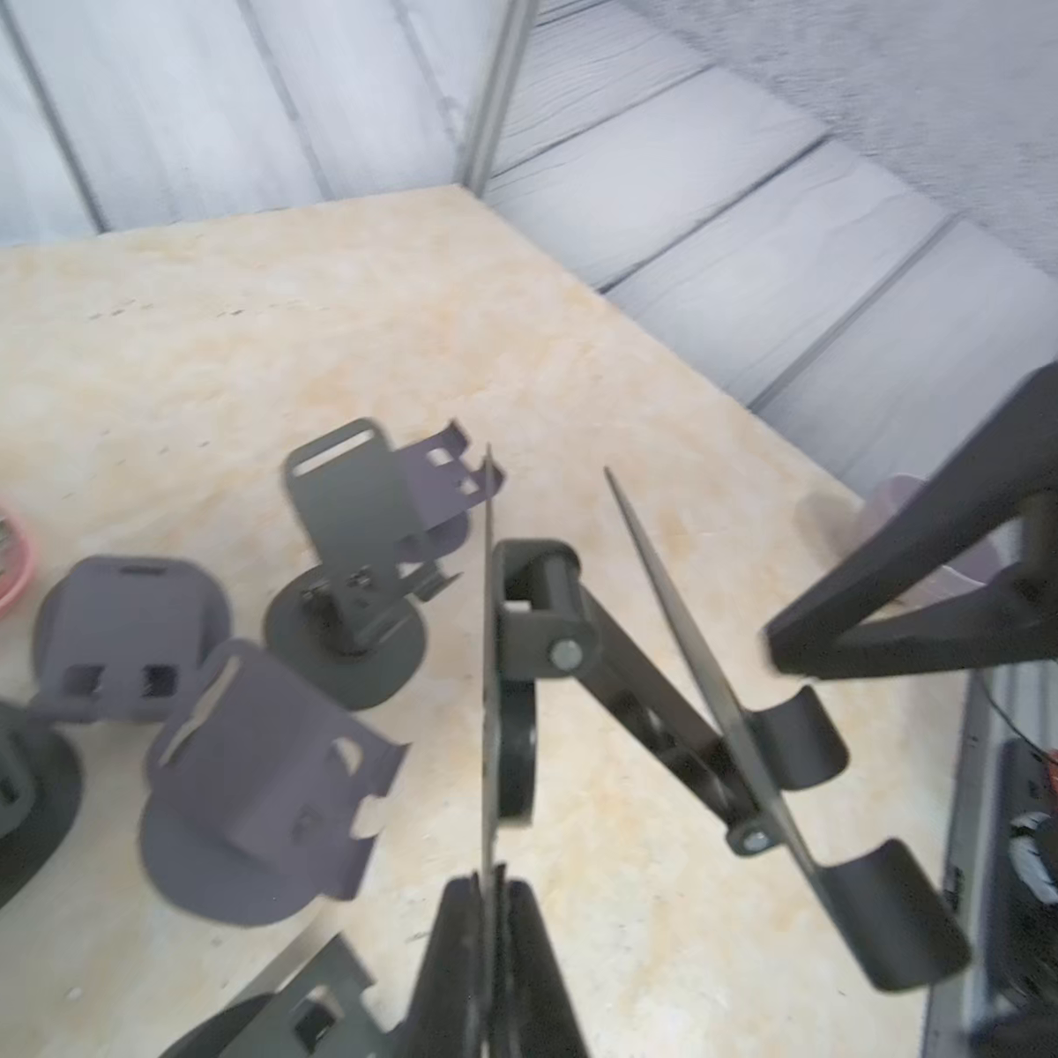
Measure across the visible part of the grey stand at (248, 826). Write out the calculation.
Actual span ≈ 9.2 cm
Edge pixels: (192, 911), (332, 702)
Span in the image = √((332 - 192)² + (911 - 702)²) = 252 px
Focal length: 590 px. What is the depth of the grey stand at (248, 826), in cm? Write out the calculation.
Distance from the camera = focal length × actual span / span in the image = 590 × 9.2 / 252 = 21.5 cm
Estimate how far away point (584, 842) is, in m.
0.29
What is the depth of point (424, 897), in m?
0.26
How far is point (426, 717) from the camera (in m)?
0.30
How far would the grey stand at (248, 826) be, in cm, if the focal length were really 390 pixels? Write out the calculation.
Distance from the camera = focal length × actual span / span in the image = 390 × 9.2 / 252 = 14.2 cm
